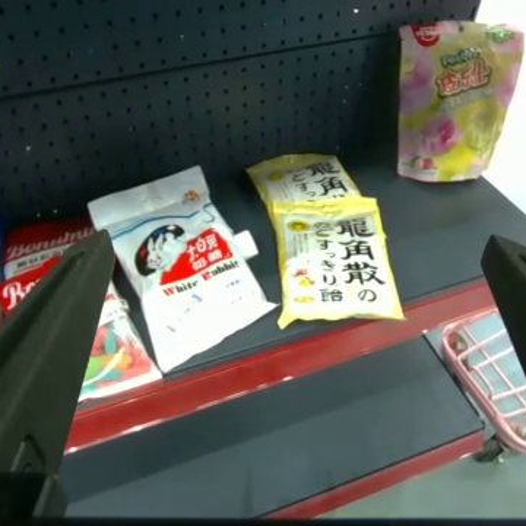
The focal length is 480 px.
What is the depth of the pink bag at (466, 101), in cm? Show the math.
Actual size ≈ 15.0 cm
Edge pixels: (399, 100), (509, 102)
Apparent size = sqrt((509 - 399)^2 + (102 - 100)^2) = 110 px
Distance = focal length * actual size / apparent size = 480 * 15.0 / 110 = 65.5 cm
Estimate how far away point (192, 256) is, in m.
0.52
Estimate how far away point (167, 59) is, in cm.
54.6
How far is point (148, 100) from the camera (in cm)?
56.8
